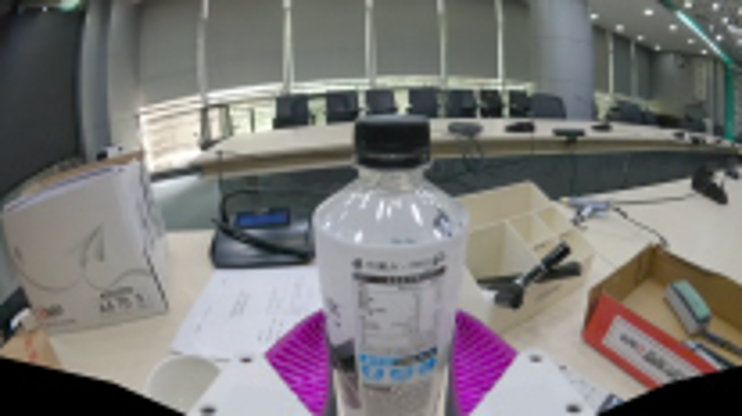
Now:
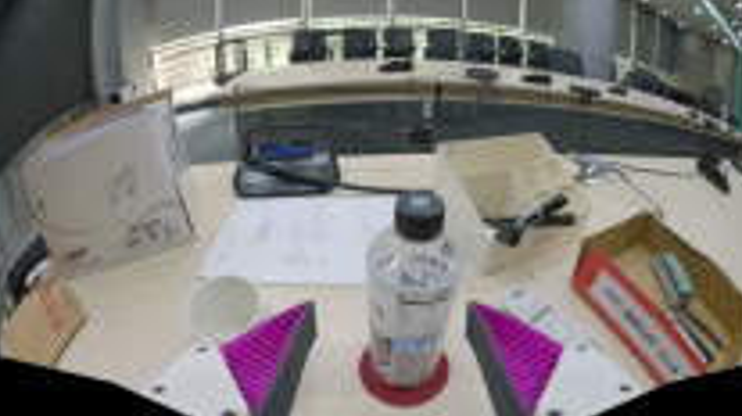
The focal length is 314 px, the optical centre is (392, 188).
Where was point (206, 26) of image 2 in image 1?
[190, 90]
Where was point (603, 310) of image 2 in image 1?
[622, 358]
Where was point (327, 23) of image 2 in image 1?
[310, 87]
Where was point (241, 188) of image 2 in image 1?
[218, 258]
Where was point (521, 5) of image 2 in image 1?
[499, 55]
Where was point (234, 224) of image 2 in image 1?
[210, 296]
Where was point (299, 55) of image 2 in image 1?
[281, 120]
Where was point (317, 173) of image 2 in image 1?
[295, 243]
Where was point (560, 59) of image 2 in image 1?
[542, 104]
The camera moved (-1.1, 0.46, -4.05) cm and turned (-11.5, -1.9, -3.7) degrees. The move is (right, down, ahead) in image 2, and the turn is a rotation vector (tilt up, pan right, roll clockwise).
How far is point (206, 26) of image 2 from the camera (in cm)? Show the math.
Same point in image 1: (190, 90)
Lens distortion: too large to triangulate
Depth by eye ~ 371.2 cm
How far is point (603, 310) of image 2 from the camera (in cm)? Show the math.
Same point in image 1: (622, 358)
Lens distortion: too large to triangulate
Depth by eye ~ 30.6 cm
